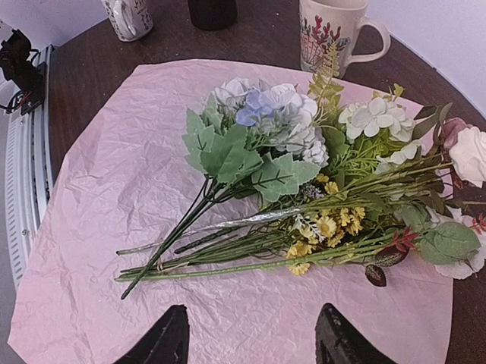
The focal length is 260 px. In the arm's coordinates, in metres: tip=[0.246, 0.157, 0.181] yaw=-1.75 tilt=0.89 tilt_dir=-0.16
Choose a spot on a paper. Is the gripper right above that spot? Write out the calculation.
Paper: at (127, 183)
Going straight down, the gripper lands at: (257, 309)
Offset right in the picture ≈ -0.163 m
Offset up in the picture ≈ 0.146 m
Picture right, in the arm's axes = (cos(yaw), sin(yaw)) = (cos(-1.75), sin(-1.75)) = (-0.178, -0.984)
Picture up, in the arm's axes = (-sin(yaw), cos(yaw)) = (0.984, -0.178)
Move = offset right × picture right + offset up × picture up = -0.163 × (-0.178, -0.984) + 0.146 × (0.984, -0.178) = (0.173, 0.134) m
Goal = tip + move = (0.246, 0.157) + (0.173, 0.134) = (0.419, 0.291) m
Distance to move = √(0.173² + 0.134²) = 0.219 m
Lined up (within 0.02 m)? 0.219 ≥ 0.02, so no
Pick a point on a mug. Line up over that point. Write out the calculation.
Mug: at (328, 20)
Going straight down, the gripper lands at: (257, 309)
Offset right in the picture ≈ 0.103 m
Offset up in the picture ≈ 0.302 m
Picture right, in the arm's axes = (cos(yaw), sin(yaw)) = (cos(-1.75), sin(-1.75)) = (-0.178, -0.984)
Picture up, in the arm's axes = (-sin(yaw), cos(yaw)) = (0.984, -0.178)
Move = offset right × picture right + offset up × picture up = 0.103 × (-0.178, -0.984) + 0.302 × (0.984, -0.178) = (0.279, -0.155) m
Goal = tip + move = (0.246, 0.157) + (0.279, -0.155) = (0.525, 0.002) m
Distance to move = √(0.279² + (-0.155)²) = 0.319 m
Lined up to begin with (within 0.02 m)? 0.319 ≥ 0.02, so no
